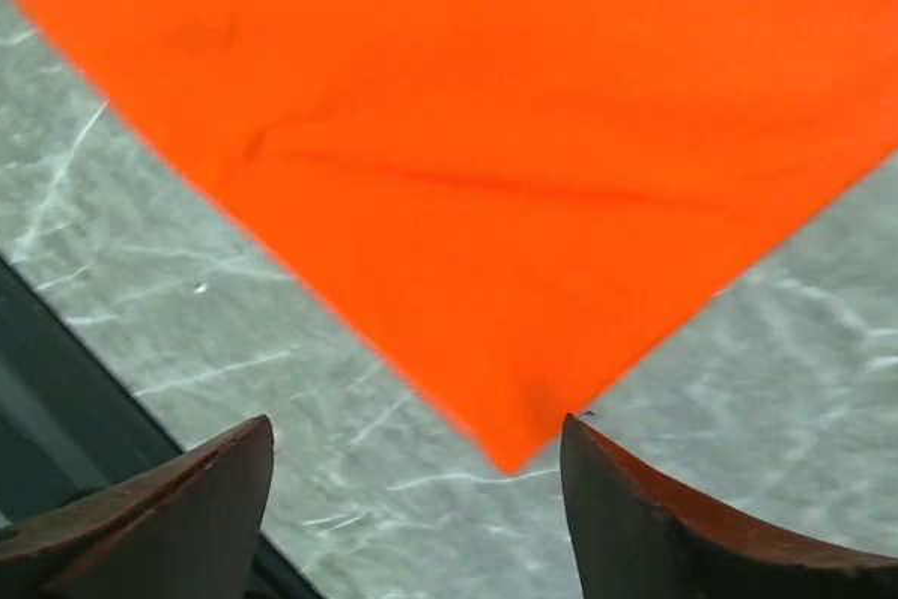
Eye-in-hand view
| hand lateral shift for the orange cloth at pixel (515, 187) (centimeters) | right 4 |
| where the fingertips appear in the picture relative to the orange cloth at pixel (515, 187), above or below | below |
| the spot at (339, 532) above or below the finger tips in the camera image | below |
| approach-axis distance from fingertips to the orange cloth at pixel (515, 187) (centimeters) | 16 |
